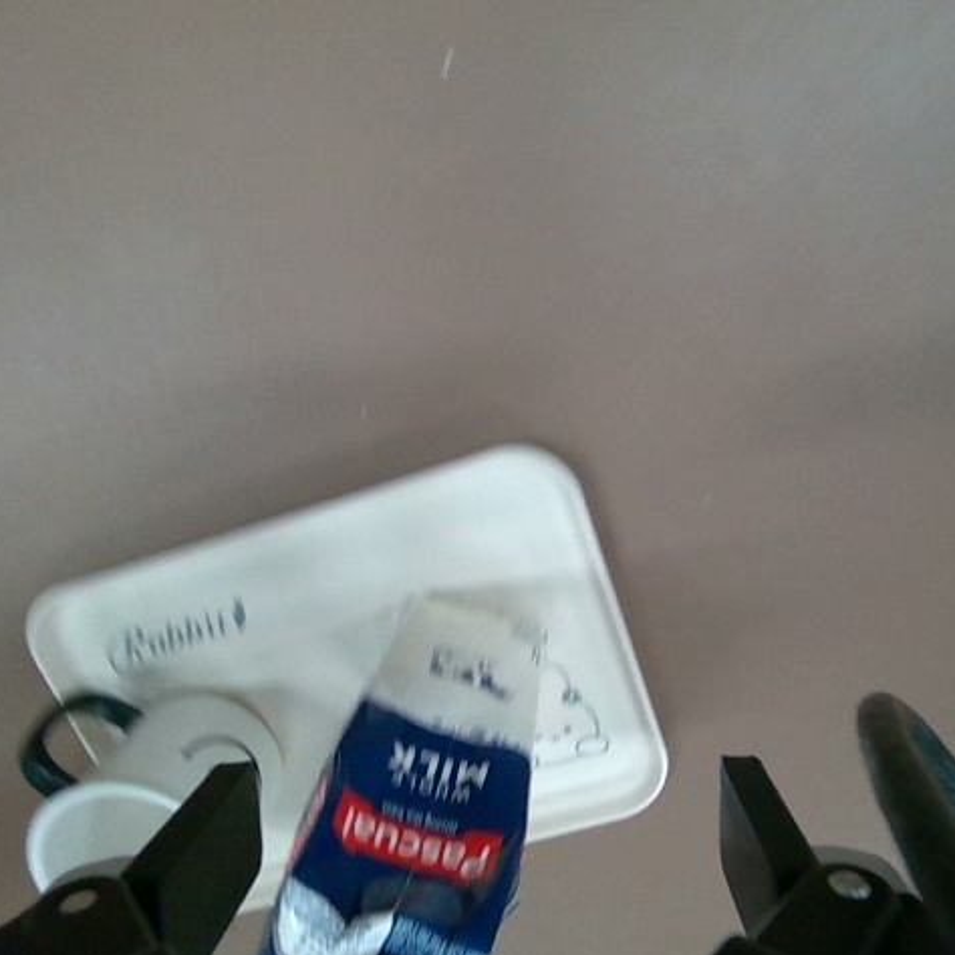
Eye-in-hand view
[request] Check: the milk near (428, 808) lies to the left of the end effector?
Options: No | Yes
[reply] Yes
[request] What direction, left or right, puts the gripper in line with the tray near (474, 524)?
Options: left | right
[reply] left
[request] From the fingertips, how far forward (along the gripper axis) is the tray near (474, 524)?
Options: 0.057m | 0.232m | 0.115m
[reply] 0.232m
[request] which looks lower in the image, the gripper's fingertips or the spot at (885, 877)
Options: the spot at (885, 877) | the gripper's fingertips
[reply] the spot at (885, 877)
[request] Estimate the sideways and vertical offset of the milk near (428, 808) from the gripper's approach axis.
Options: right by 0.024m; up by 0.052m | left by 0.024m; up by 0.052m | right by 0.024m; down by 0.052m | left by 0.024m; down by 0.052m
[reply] left by 0.024m; down by 0.052m
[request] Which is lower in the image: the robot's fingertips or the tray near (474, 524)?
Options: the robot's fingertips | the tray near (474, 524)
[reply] the robot's fingertips
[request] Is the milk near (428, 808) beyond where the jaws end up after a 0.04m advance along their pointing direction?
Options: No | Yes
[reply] Yes
